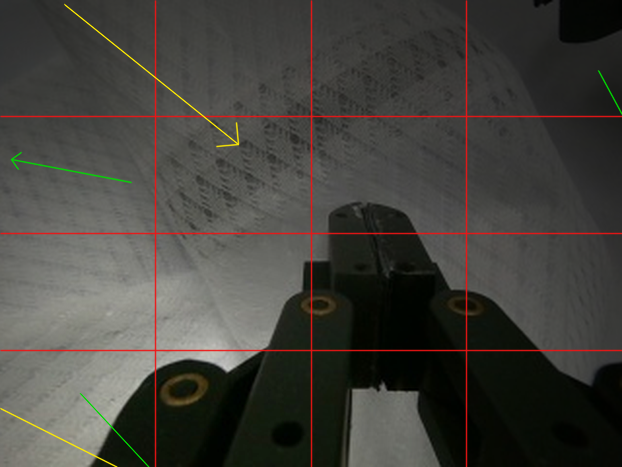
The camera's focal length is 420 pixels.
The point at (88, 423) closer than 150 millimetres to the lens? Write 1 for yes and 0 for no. 1
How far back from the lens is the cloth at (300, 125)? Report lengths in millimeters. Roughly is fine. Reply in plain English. The camera is 126 millimetres from the cloth at (300, 125).
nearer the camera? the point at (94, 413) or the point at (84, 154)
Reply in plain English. The point at (94, 413) is nearer.
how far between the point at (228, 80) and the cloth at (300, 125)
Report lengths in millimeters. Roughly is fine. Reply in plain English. Best guess: 25 millimetres.
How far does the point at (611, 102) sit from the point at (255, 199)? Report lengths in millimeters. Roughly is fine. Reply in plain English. They're about 224 millimetres apart.
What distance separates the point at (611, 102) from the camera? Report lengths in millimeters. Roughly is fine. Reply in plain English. The depth is 229 millimetres.
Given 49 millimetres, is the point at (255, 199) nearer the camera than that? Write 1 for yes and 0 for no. 0
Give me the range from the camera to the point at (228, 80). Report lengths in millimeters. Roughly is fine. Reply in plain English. I'd estimate 125 millimetres.
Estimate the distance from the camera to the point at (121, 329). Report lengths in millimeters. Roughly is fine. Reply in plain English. I'd estimate 120 millimetres.
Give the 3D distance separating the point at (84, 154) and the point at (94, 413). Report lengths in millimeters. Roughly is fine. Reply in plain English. I'd say 76 millimetres.
